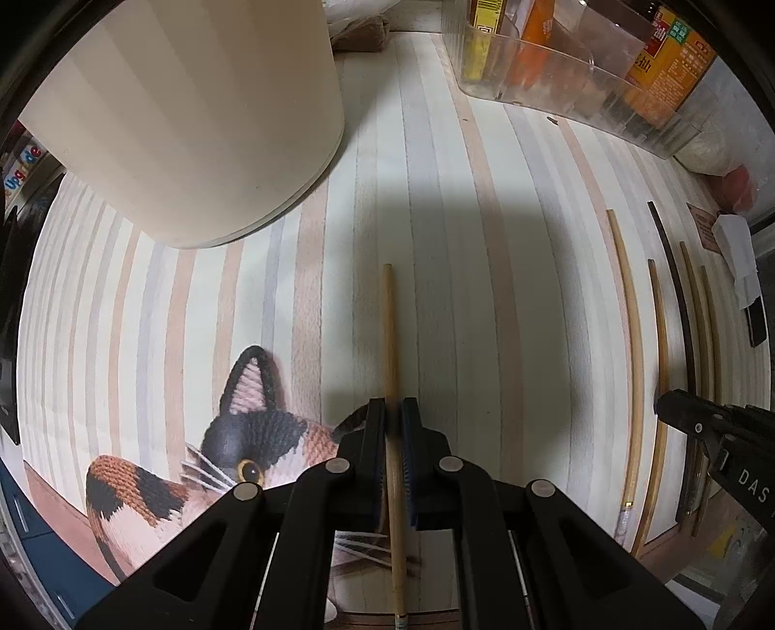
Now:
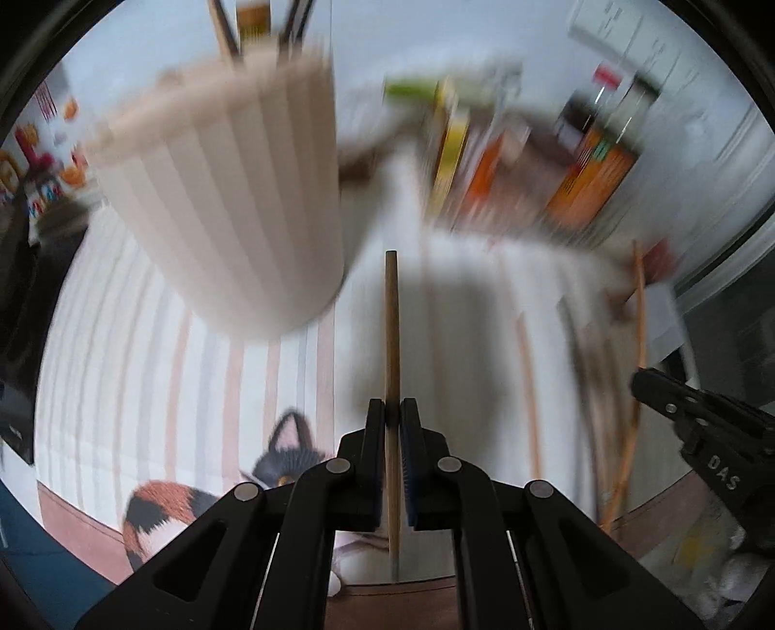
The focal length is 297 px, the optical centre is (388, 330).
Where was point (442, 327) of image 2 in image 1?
[498, 216]
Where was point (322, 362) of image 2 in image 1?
[304, 266]
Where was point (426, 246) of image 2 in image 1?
[464, 115]
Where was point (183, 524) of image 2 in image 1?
[135, 512]
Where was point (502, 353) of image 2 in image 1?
[583, 264]
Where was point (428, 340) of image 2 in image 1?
[477, 233]
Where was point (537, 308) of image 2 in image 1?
[619, 212]
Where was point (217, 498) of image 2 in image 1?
[164, 478]
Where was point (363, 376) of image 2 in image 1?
[370, 287]
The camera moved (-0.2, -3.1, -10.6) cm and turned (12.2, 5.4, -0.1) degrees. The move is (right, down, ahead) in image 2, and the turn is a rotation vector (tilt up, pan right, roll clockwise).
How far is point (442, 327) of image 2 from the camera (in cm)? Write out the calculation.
Match in image 1: (498, 216)
Lens distortion: too large to triangulate
Depth ≈ 29.0 cm
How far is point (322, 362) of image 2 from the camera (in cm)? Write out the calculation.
Match in image 1: (304, 266)
Lens distortion: small
Without the rotation = (304, 266) rotated by (-12.2, -5.4, 0.1) degrees = (275, 329)
Disparity in x = 275 - 322 = -47 px
Pixels from centre = 275 - 388 = -113 px
Depth = (focal length * move right - pixels from centre * move ahead) / disparity = (297 * (-0.2) - (-113) * (-10.6)) / (-47) = (-59.4 - 1197.8) / (-47) = -1257.2 / (-47) = 26.7 cm
